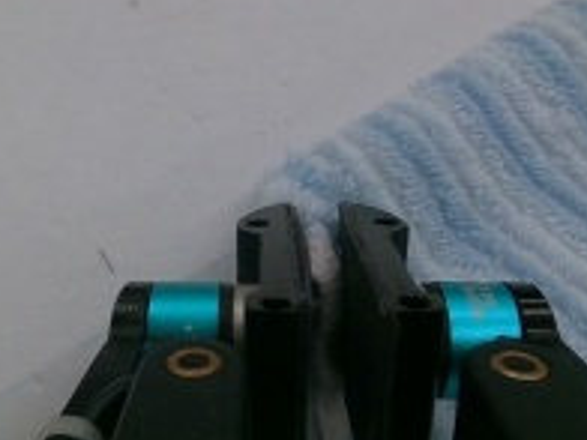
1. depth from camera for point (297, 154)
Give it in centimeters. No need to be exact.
13 cm, roughly.
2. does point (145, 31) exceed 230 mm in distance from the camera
nope
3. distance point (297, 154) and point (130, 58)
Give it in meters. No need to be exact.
It comes to 0.05 m.
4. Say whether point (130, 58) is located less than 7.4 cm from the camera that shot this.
nope
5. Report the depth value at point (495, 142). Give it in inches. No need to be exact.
I'd say 5 in.
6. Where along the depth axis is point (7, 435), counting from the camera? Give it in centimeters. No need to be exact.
About 10 cm.
